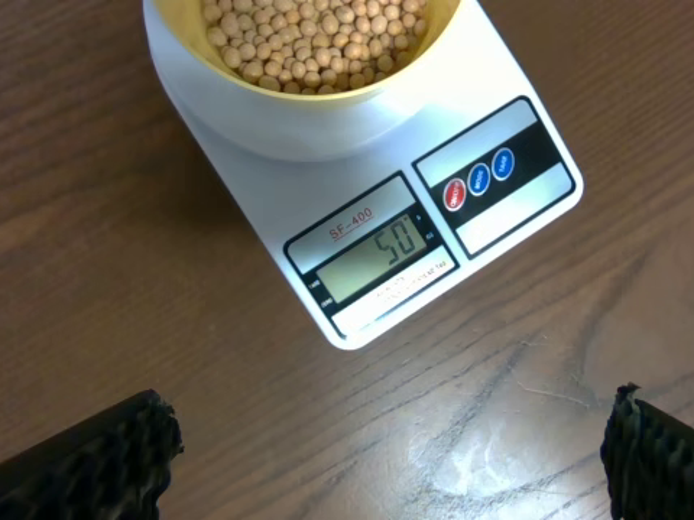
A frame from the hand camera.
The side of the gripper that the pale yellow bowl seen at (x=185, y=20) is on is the left.
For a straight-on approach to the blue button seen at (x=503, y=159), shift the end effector 2.1 inches right and 0.6 inches up.
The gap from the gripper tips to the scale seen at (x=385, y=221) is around 5.4 inches.
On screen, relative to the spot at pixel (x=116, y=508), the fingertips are higher.
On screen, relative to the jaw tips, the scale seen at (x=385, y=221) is higher.
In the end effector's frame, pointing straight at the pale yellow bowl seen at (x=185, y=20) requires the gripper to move up.
